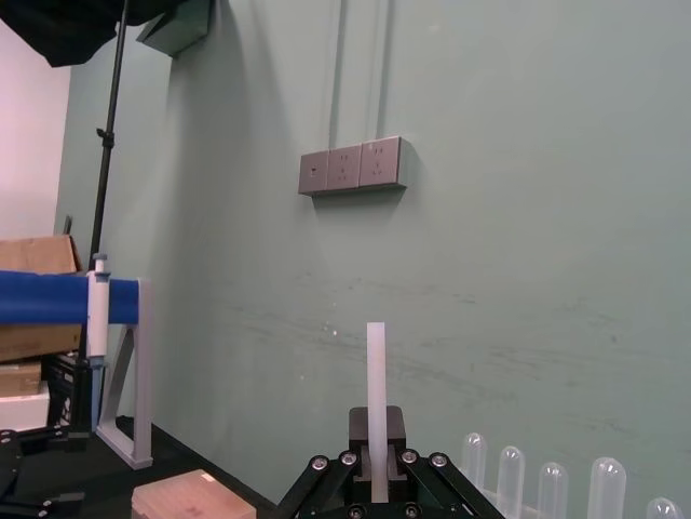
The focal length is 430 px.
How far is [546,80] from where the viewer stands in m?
0.644

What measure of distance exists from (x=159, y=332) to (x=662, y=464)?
1.338 metres

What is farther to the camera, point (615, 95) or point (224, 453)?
point (224, 453)

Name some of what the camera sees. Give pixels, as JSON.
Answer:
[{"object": "stirring rod", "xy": [377, 388]}]

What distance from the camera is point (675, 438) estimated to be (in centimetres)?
51.0

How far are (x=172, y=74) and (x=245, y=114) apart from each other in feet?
1.752

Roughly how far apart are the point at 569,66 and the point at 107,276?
0.744m

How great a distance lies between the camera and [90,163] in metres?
2.083

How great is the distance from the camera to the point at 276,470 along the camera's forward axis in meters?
0.967

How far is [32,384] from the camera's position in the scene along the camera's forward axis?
1532 millimetres

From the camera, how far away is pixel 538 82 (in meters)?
0.652

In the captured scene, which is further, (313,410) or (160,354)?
(160,354)

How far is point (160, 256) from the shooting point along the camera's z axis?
1431 millimetres

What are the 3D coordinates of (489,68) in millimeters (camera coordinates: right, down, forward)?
(234, -331, 706)

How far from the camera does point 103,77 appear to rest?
2.061 m

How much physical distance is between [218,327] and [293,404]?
13.73 inches

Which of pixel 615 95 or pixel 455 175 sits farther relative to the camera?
pixel 455 175

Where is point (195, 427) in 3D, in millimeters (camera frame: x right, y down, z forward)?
(-439, 459, 1205)
